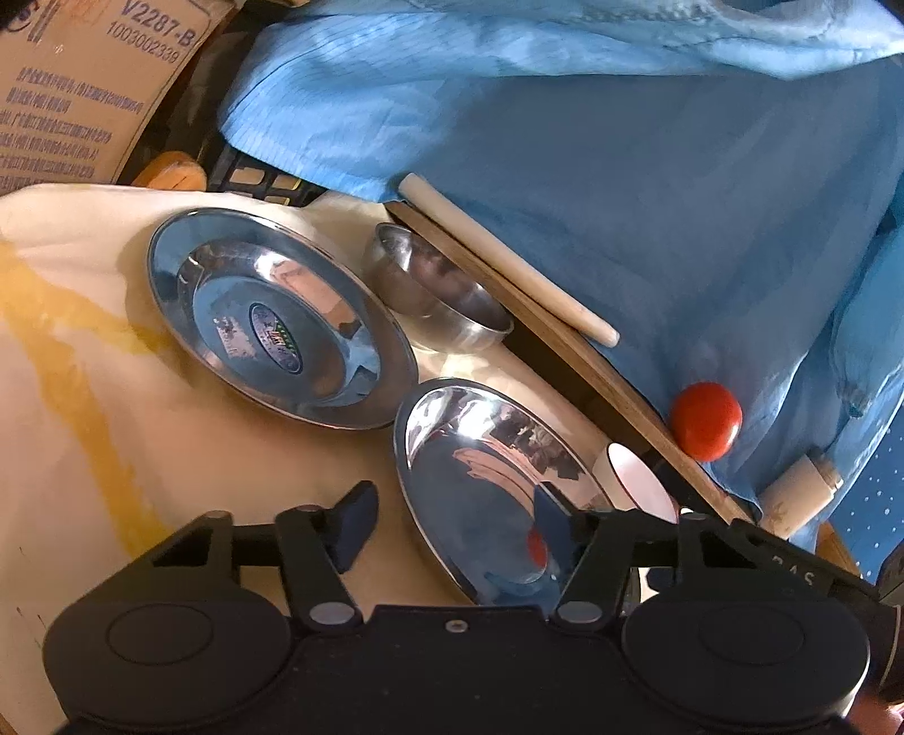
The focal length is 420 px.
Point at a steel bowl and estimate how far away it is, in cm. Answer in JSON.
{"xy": [444, 310], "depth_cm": 26.4}
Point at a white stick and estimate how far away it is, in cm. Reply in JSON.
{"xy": [416, 190], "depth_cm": 31.4}
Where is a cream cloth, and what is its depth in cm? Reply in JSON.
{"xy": [120, 437], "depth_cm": 9.7}
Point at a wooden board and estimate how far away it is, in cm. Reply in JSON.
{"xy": [569, 345], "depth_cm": 32.5}
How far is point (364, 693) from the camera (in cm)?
4.3
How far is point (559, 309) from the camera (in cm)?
34.8
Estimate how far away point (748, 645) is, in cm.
4.3
